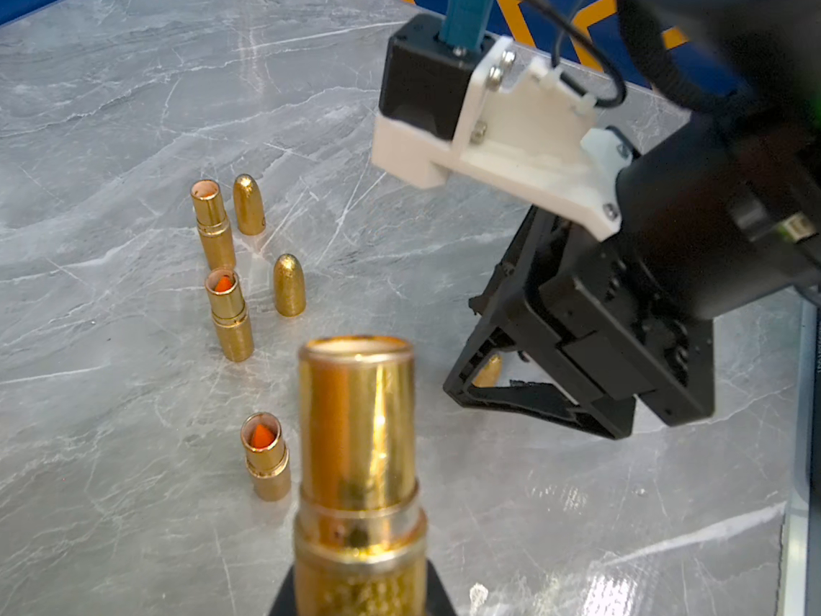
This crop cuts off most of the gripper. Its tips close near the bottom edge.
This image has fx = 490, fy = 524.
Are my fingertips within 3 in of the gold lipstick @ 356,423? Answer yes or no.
yes

